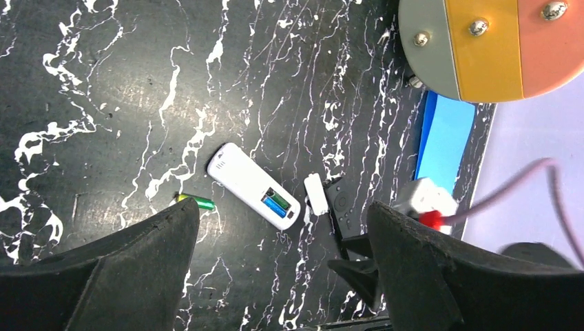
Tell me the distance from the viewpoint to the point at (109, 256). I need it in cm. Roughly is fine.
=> 8cm
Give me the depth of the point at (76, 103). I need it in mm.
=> 263mm
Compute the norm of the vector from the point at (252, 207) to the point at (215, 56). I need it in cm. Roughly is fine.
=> 18cm
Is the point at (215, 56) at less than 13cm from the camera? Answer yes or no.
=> No
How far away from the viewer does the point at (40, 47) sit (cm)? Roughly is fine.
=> 24cm
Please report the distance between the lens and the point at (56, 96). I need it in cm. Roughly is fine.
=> 25cm
